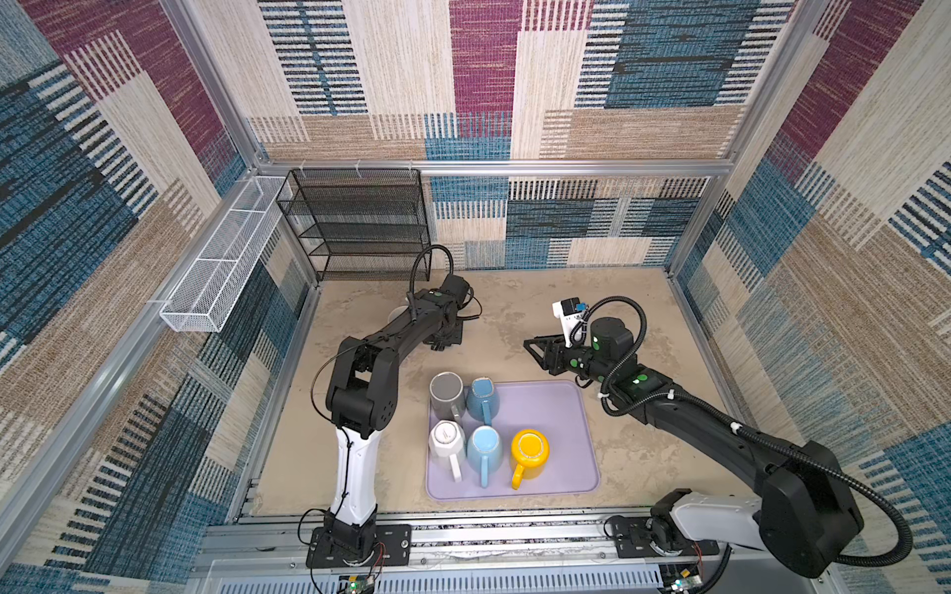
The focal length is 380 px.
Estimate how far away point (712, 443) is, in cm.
50.4
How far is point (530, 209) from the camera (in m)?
1.102
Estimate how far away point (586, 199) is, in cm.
107.9
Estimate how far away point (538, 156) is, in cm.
97.1
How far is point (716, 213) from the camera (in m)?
1.051
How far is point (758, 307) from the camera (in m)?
0.898
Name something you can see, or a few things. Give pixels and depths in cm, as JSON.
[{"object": "teal blue patterned mug", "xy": [482, 402], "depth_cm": 84.8}, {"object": "black mug", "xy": [463, 299], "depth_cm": 84.7}, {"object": "white mug", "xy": [447, 444], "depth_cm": 76.9}, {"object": "yellow mug", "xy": [531, 449], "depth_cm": 77.1}, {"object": "grey mug", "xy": [446, 390], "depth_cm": 84.6}, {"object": "white wire mesh basket", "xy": [210, 288], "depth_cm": 73.3}]
